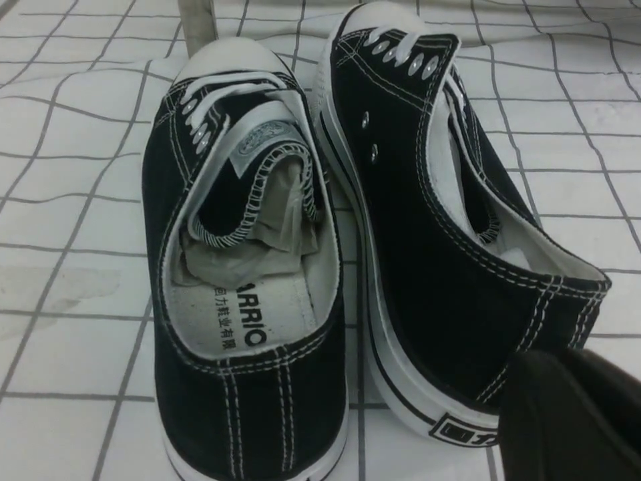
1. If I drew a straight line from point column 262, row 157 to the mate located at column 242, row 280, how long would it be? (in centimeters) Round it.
I'd say 5 centimeters.
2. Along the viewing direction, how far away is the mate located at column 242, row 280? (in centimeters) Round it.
I'd estimate 24 centimeters.
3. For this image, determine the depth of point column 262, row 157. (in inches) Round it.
9 inches.
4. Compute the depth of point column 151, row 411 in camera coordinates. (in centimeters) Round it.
The camera is 23 centimeters from point column 151, row 411.
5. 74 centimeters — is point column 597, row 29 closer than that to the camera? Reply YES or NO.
YES
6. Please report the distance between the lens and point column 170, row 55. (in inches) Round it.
Depth: 17 inches.
